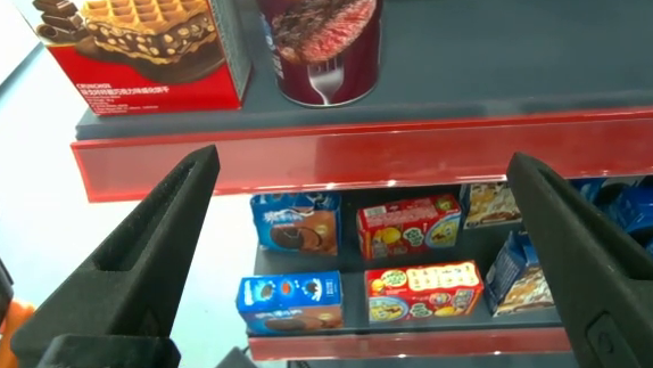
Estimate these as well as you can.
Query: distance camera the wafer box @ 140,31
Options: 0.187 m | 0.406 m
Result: 0.187 m
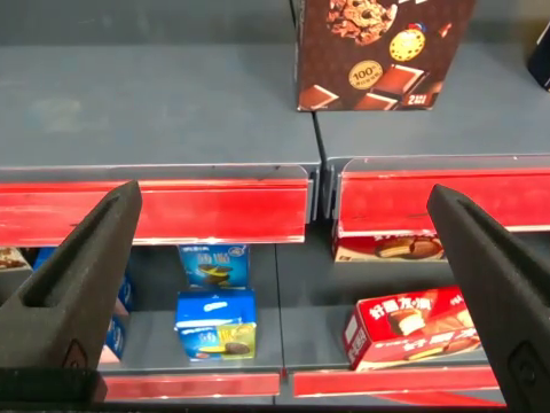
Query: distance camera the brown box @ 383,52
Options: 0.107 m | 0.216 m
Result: 0.216 m
